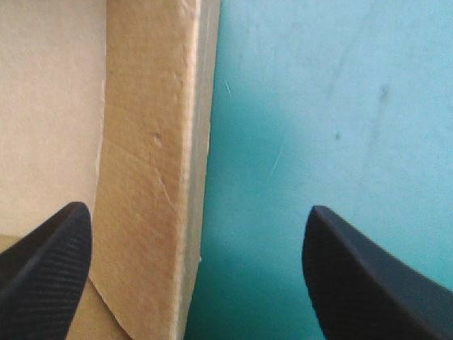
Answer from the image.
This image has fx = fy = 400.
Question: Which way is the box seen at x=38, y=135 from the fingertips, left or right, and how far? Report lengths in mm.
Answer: 106 mm left

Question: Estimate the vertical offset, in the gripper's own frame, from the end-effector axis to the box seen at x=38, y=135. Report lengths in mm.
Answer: 28 mm down

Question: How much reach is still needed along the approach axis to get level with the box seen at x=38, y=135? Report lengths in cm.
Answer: 14.9 cm

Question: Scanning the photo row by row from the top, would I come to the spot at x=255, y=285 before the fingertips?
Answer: no

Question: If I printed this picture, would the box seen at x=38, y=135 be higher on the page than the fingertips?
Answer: yes

